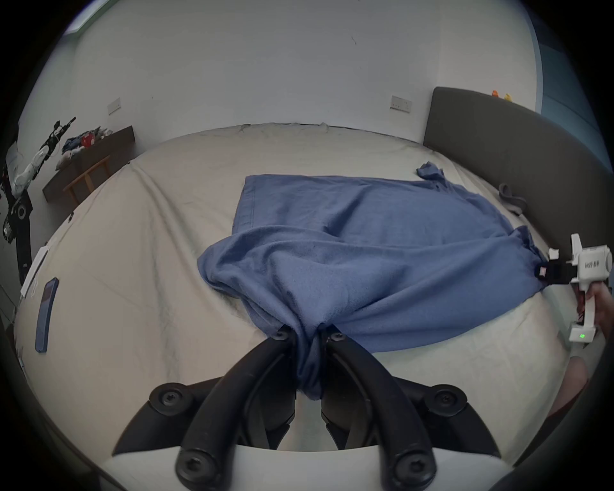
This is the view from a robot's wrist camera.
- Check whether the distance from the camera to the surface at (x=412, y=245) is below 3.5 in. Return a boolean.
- false
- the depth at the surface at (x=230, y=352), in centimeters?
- approx. 12.7 cm
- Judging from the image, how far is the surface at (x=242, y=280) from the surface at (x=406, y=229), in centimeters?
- approx. 23.7 cm
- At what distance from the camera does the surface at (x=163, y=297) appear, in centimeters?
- approx. 15.3 cm
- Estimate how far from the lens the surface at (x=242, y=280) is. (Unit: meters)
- approx. 0.140 m
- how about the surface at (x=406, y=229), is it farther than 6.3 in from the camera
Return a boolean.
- true
